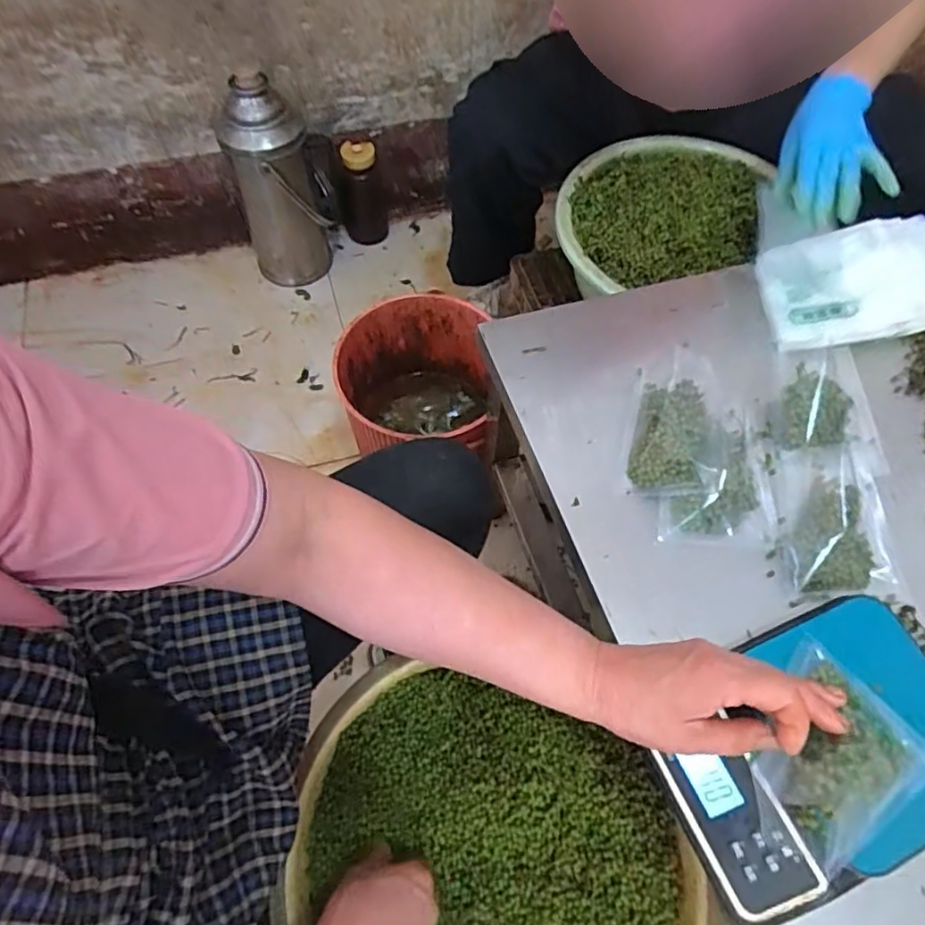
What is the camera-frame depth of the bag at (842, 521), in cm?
53.9
